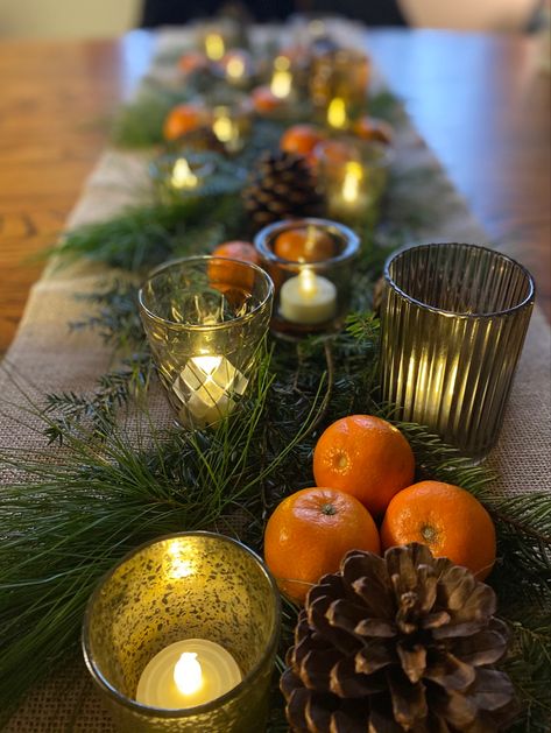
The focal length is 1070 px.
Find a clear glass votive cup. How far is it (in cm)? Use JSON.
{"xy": [453, 339], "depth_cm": 50.7}
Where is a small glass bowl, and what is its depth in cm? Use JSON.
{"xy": [310, 277], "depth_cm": 64.7}
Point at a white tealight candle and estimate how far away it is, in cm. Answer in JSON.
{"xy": [188, 675], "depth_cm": 43.8}
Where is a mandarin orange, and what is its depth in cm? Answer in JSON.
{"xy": [443, 524], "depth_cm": 46.2}
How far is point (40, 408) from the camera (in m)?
0.601
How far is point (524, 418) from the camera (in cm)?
59.1
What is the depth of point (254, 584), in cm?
43.4
